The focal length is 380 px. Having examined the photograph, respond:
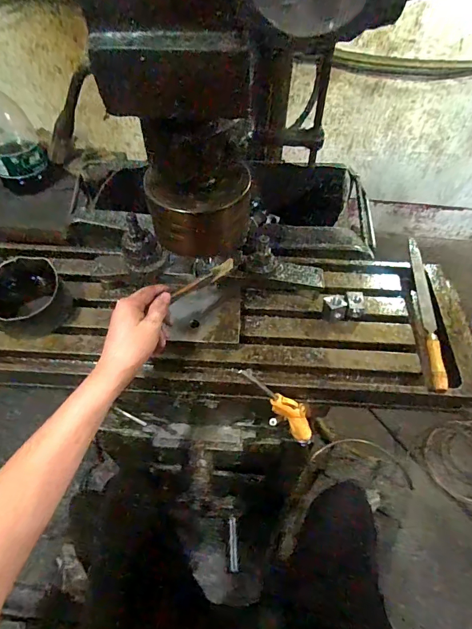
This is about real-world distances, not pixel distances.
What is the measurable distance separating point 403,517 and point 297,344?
1075 mm

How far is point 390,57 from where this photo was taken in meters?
1.302

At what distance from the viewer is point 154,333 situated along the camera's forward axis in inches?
16.98

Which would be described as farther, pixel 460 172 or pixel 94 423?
pixel 460 172

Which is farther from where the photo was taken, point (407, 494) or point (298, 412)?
point (407, 494)

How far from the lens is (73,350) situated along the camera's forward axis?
55.6 cm

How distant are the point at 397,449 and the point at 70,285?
1.287 metres

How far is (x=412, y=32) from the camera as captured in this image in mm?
1245

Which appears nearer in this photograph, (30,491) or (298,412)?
(30,491)

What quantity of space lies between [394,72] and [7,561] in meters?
1.655

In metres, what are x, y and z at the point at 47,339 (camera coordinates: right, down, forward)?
(-0.288, 0.039, 0.581)

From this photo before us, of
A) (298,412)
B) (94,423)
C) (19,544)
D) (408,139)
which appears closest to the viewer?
(19,544)

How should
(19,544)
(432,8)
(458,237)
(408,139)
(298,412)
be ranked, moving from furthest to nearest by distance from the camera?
1. (458,237)
2. (408,139)
3. (432,8)
4. (298,412)
5. (19,544)

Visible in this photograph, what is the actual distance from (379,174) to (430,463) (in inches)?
46.77

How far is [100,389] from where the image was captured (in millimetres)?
396

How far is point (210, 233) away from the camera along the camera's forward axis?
1.820 ft

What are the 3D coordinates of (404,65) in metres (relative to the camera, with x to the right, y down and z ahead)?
(0.582, -0.863, 1.317)

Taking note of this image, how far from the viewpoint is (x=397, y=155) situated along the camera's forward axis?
1602mm

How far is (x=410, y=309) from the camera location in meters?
0.609

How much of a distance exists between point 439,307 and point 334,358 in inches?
7.75

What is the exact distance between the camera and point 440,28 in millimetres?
1226

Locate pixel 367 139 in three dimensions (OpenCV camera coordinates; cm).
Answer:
(53.8, -71.8, 156.0)

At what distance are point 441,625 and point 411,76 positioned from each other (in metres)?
1.757
